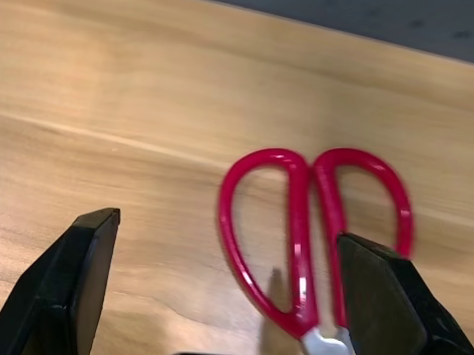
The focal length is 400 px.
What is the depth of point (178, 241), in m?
0.165
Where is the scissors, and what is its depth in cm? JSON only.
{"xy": [301, 322], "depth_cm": 14.8}
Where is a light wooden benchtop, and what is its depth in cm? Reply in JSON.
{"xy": [55, 96], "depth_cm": 18.7}
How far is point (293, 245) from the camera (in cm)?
15.8
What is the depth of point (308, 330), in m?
0.147
